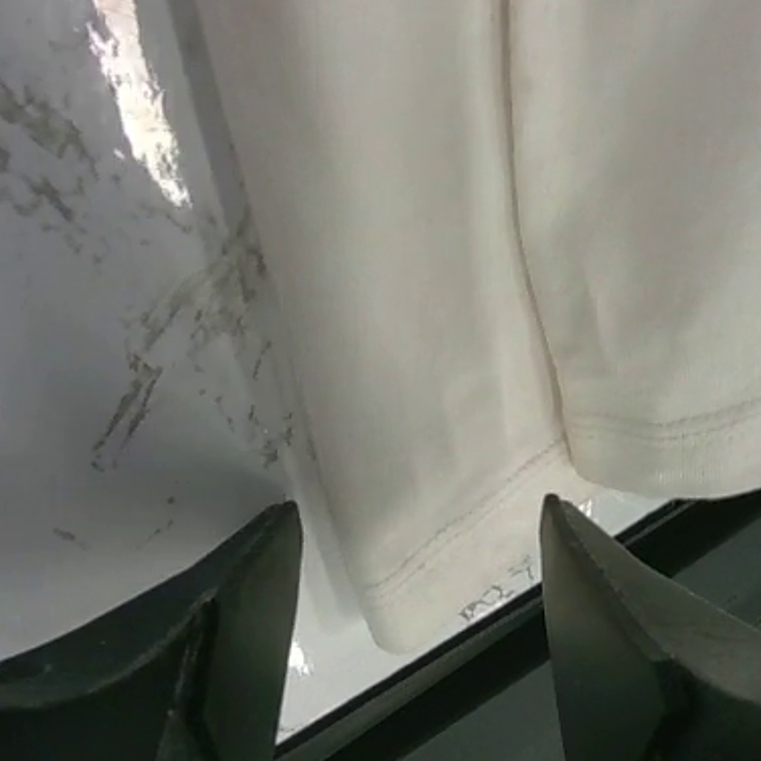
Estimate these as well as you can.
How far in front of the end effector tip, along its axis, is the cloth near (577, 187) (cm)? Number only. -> 4
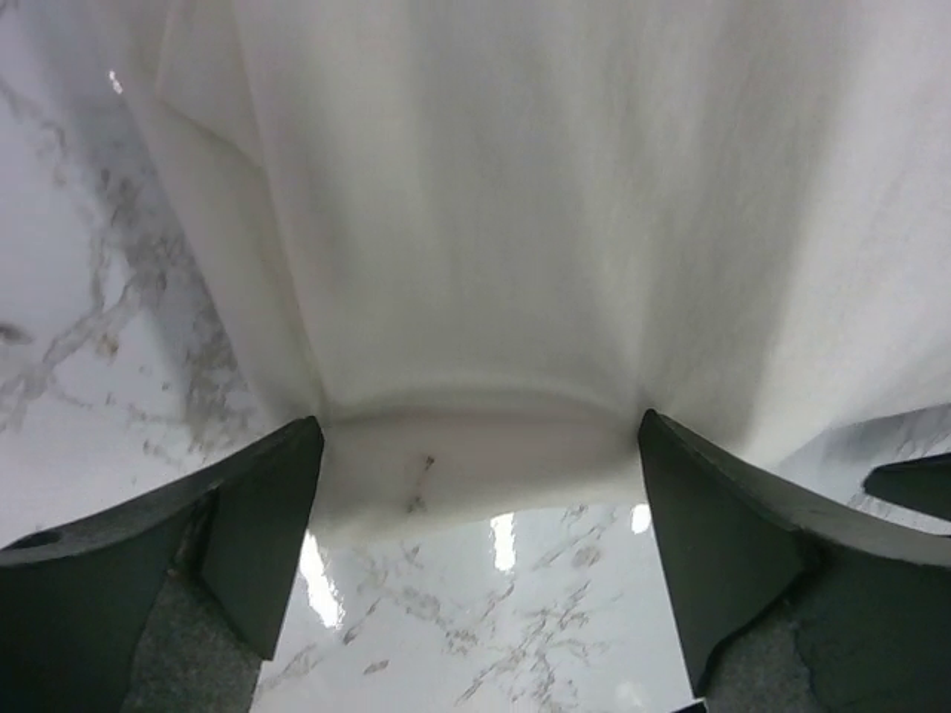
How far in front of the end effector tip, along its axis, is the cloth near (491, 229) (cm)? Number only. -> 3
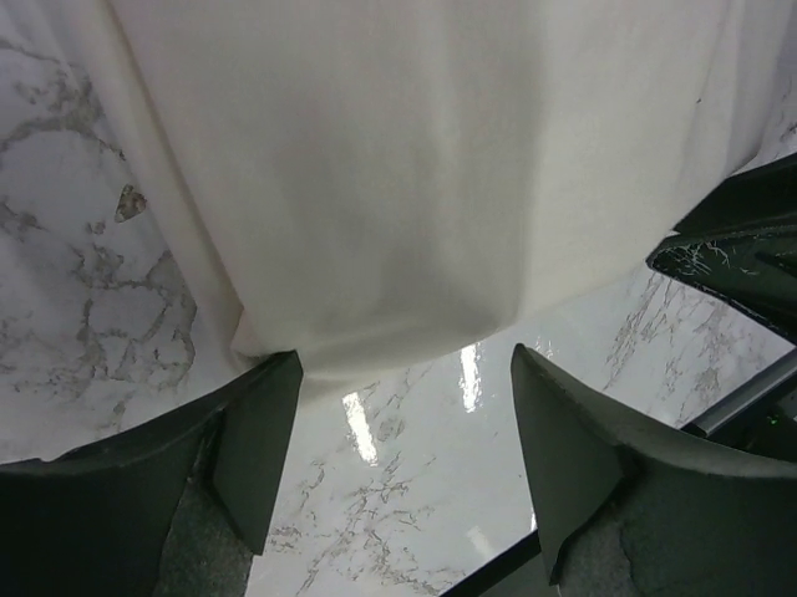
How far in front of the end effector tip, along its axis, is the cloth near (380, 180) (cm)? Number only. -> 3
